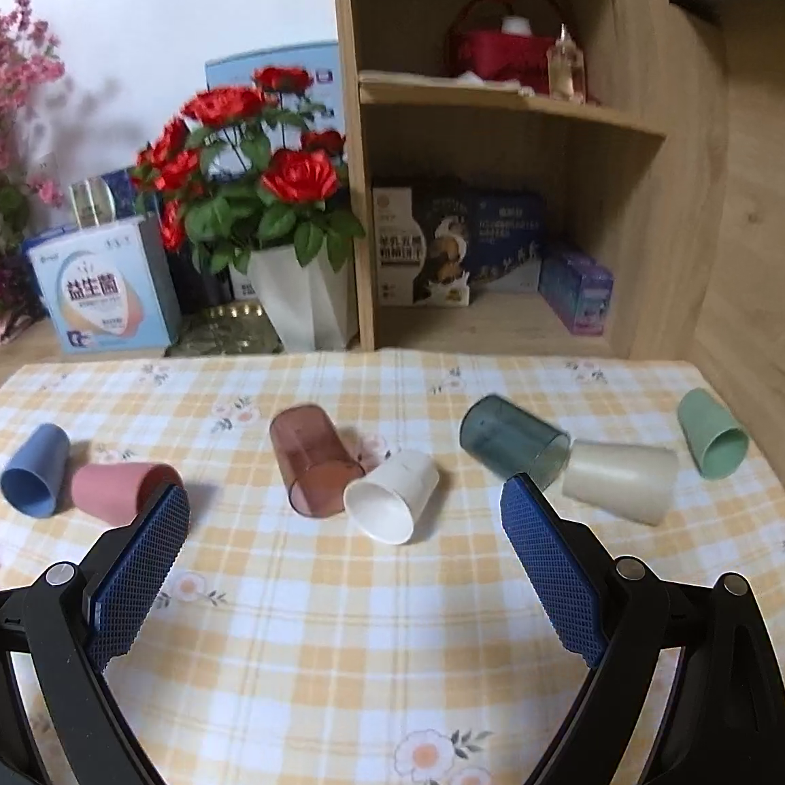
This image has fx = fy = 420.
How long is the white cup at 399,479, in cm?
8.1 cm.
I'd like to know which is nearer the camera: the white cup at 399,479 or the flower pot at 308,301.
The white cup.
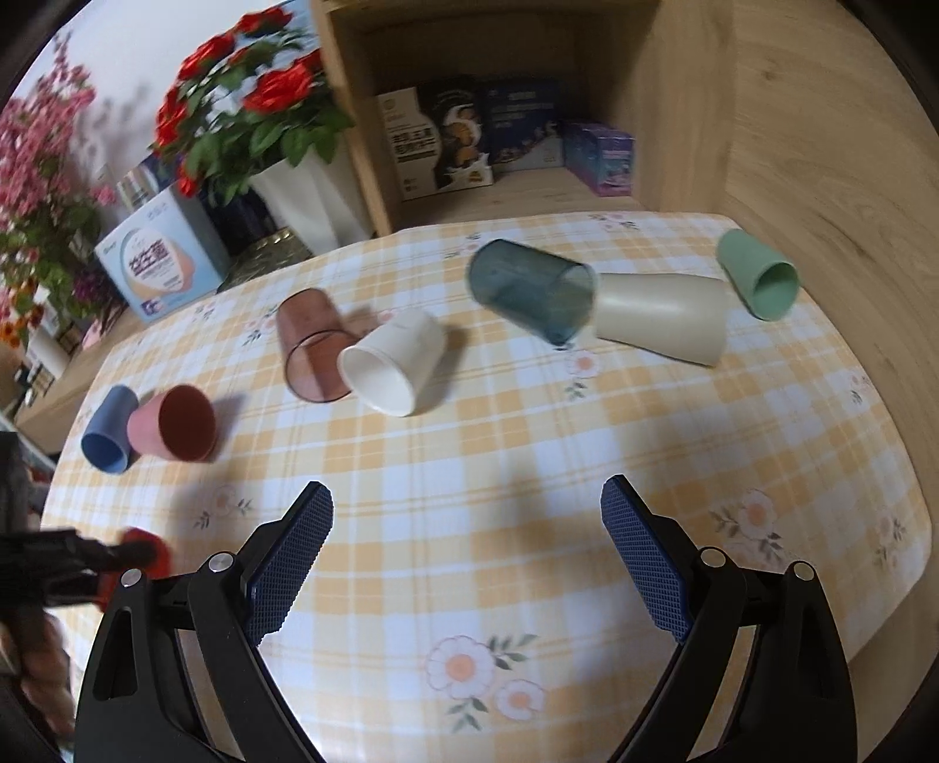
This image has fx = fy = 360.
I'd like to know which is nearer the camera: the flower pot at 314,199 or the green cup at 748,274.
The green cup.
